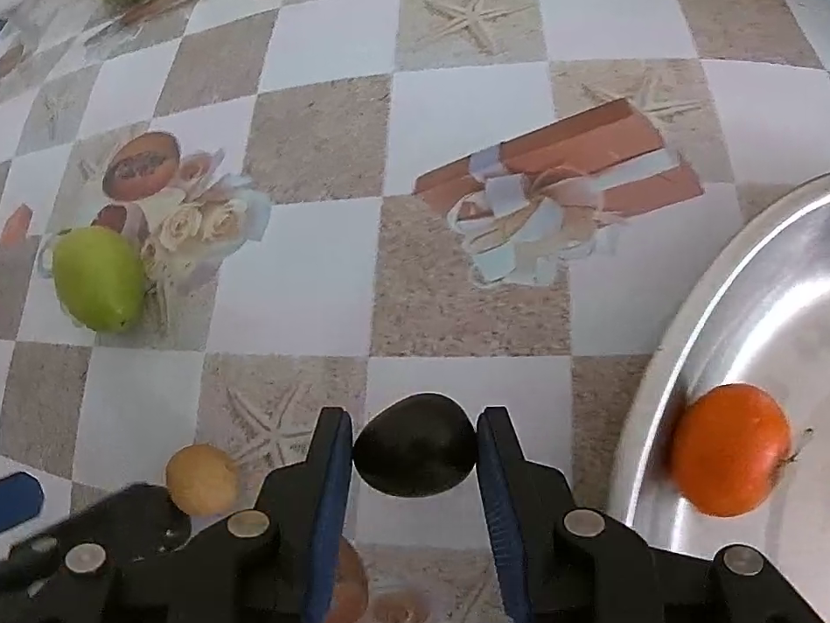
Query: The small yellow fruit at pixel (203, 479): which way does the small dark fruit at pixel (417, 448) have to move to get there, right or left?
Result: Left
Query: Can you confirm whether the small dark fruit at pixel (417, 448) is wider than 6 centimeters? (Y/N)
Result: N
